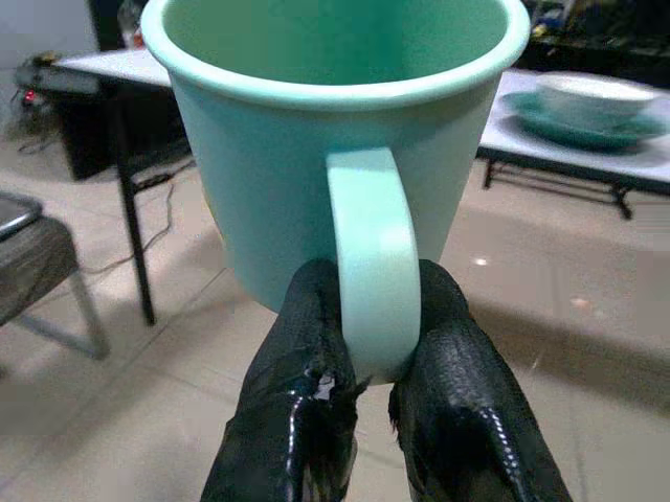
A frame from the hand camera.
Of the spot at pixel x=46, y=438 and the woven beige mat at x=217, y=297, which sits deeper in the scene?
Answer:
Not visible
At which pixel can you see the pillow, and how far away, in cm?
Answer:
Not in frame
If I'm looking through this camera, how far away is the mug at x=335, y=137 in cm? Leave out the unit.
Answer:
7.4
